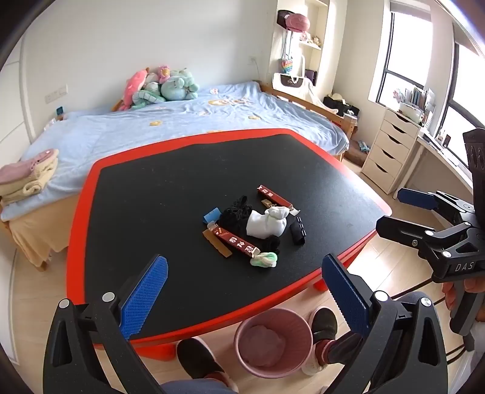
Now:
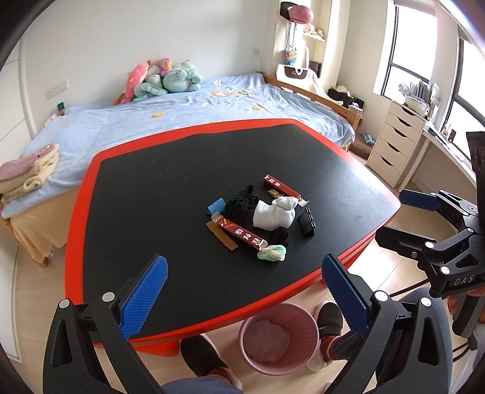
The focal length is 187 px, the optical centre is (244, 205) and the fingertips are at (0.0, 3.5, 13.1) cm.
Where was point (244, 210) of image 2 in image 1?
[238, 219]
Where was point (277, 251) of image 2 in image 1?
[269, 258]
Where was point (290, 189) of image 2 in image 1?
[282, 199]
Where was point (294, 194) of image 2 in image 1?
[286, 203]
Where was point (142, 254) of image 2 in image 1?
[140, 258]
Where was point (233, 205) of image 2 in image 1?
[227, 214]
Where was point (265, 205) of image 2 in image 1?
[257, 214]
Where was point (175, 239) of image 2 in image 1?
[172, 245]
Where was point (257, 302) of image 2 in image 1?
[251, 306]
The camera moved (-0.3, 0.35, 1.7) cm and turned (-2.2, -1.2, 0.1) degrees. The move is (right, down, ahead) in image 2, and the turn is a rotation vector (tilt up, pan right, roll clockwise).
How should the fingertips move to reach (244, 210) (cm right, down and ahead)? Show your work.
Match in image 1: (238, 219)
Lens distortion: small
With the camera's turn undone = (238, 219) rotated by (2.2, 1.2, -0.1) degrees = (242, 212)
Disparity in x = 242 - 244 = -2 px, too small to triangulate
Depth ≈ 27.1 cm
Right of the camera = (x - centre x) · depth / focal length = (244 - 244) · 27.1 / 187 = 0.0 cm
Down from the camera = (y - centre y) · depth / focal length = (210 - 205) · 27.1 / 187 = 0.7 cm
From the fingertips = (right, down, depth) - fingertips = (0.0, 0.7, 27.1) - (0.0, 3.5, 13.1) = (0.0, -2.8, 14.0) cm
Between the fingers? no
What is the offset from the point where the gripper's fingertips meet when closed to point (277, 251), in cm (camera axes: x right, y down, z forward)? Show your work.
Match in image 1: (269, 258)
Lens distortion: small
With the camera's turn undone = (269, 258) rotated by (2.2, 1.2, -0.1) degrees = (273, 250)
Disparity in x = 273 - 277 = -4 px, too small to triangulate
Depth ≈ 23.2 cm
Right of the camera ≈ 4.2 cm
Down from the camera ≈ 6.0 cm
From the fingertips = (right, down, depth) - fingertips = (4.2, 6.0, 23.2) - (0.0, 3.5, 13.1) = (4.2, 2.5, 10.1) cm
Between the fingers? no
